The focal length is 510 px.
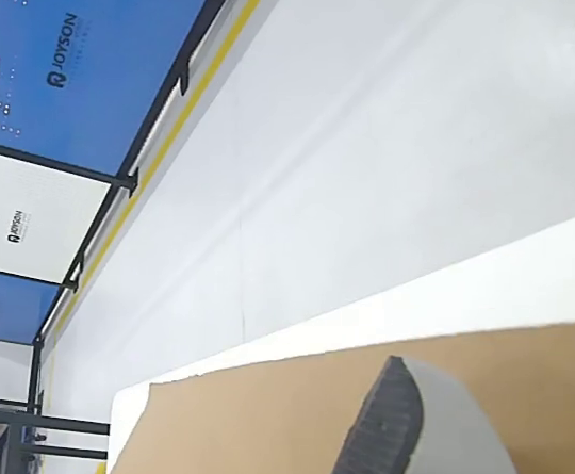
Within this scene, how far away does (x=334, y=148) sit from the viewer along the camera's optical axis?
157.0cm

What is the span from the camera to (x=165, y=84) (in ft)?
8.207

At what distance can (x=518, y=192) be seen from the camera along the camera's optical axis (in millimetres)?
1080

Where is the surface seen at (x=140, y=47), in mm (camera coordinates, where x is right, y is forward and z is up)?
(-632, 2317, 805)

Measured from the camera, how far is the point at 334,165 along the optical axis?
1.551 metres

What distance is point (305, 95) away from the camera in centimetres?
175.3

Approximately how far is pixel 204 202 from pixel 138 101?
71.3 centimetres

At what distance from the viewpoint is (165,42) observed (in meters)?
2.331

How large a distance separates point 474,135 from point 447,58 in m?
0.213

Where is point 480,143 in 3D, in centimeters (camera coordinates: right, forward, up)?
(36.4, 118.0, 16.8)

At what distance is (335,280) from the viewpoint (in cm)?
142.6

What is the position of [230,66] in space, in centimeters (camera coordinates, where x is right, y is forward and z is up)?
(-23.8, 225.6, 66.9)

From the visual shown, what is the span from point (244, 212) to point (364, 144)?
575mm

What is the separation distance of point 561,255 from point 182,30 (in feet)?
7.525

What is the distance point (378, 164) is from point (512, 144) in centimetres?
34.6

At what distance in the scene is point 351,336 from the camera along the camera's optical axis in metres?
0.364

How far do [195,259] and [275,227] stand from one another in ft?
1.856

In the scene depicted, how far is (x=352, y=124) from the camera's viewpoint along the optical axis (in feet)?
5.016
